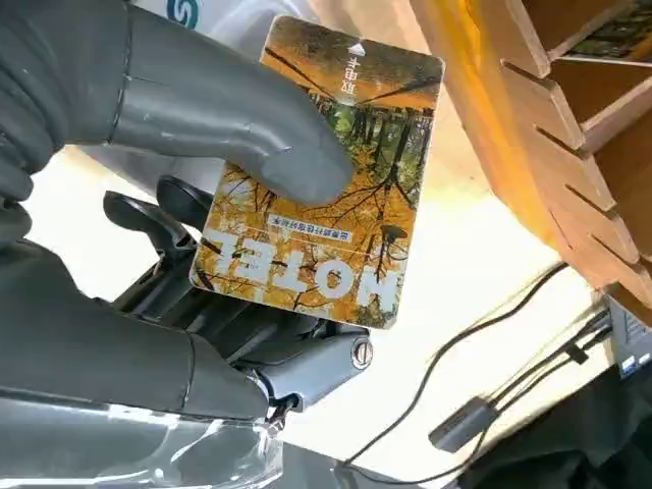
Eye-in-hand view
(1) Please report the distance between the lens and pixel <540, 168>. Measure in cm.
Solution: 18.0
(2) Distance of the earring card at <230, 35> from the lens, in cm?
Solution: no earring card visible
(3) Could you check which is nearer to the camera, pixel <626, 385> or pixel <499, 143>?
Solution: pixel <499, 143>
(4) How far is the card at <363, 216> from me, looking through this camera, in cm?
Solution: 12.4
